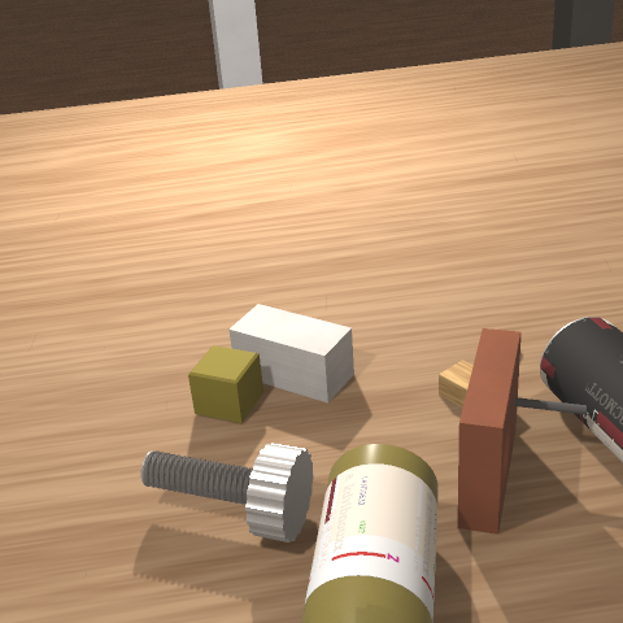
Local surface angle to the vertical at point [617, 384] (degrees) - 54°
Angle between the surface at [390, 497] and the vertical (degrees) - 76°
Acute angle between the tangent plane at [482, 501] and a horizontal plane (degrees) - 90°
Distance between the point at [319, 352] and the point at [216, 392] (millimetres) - 67 millimeters
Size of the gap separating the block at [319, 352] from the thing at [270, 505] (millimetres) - 83 millimeters
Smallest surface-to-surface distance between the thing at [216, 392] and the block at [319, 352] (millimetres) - 10 millimeters
